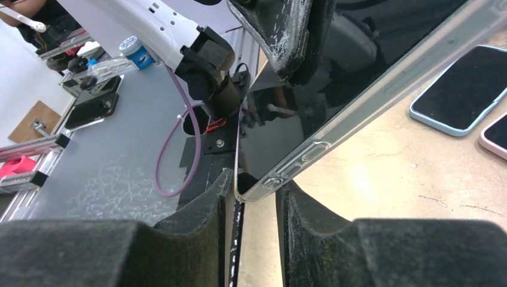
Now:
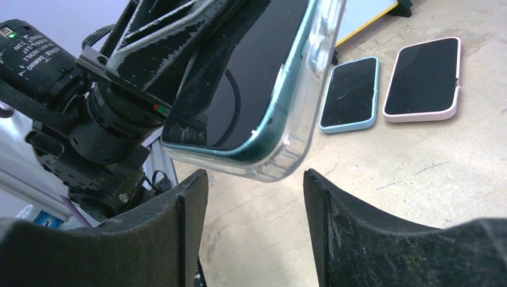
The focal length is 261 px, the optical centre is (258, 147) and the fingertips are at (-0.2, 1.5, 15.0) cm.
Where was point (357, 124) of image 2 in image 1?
[446, 127]
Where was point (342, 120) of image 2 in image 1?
[435, 114]
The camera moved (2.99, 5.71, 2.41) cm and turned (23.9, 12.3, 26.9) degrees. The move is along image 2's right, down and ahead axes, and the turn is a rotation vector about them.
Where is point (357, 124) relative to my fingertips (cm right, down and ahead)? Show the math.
In image 1: (446, 127)
Lens distortion: small
With the camera's turn undone = (446, 127) rotated by (-23.9, -12.3, -26.9) degrees = (370, 168)
Shift in y = 168 - 124 = 44 px
Pixels from centre = 168 - 147 = 21 px
Depth = (focal length × move down - pixels from centre × move ahead) / shift = (261 × 5.71 - 21 × 2.41) / 44 = (1490.31 - 50.61) / 44 = 1439.7 / 44 = 32.7 cm
Right of the camera ≈ 12.5 cm
Down from the camera ≈ -3.0 cm
From the fingertips = (right, down, depth) - fingertips = (12.5, -3.0, 32.7) - (-0.2, 1.5, 15.0) = (12.7, -4.5, 17.7) cm
Would closing now pinch that exact spot? no
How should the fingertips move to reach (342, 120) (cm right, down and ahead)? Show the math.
In image 1: (435, 114)
Lens distortion: small
With the camera's turn undone = (435, 114) rotated by (-23.9, -12.3, -26.9) degrees = (356, 162)
Shift in y = 162 - 120 = 42 px
Pixels from centre = 162 - 147 = 15 px
Depth = (focal length × move down - pixels from centre × move ahead) / shift = (261 × 5.71 - 15 × 2.41) / 42 = (1490.31 - 36.15) / 42 = 1454.16 / 42 = 34.6 cm
Right of the camera = (x - centre x) × depth / focal length = (342 - 258) × 34.6 / 261 = 11.1 cm
Down from the camera = (y - centre y) × depth / focal length = (120 - 147) × 34.6 / 261 = -3.6 cm
From the fingertips = (right, down, depth) - fingertips = (11.1, -3.6, 34.6) - (-0.2, 1.5, 15.0) = (11.3, -5.1, 19.6) cm
Would closing now pinch that exact spot? no
